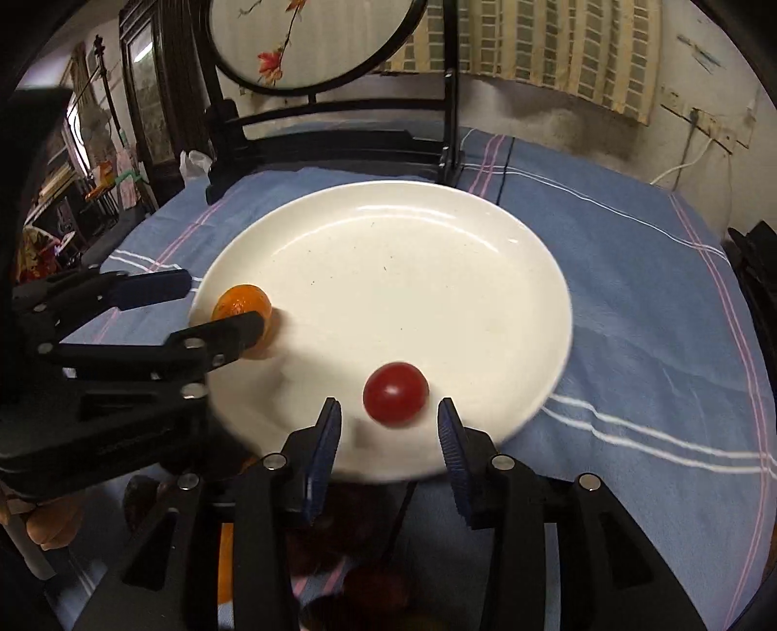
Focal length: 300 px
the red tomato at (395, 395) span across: 0.033 m
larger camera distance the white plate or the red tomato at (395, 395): the white plate
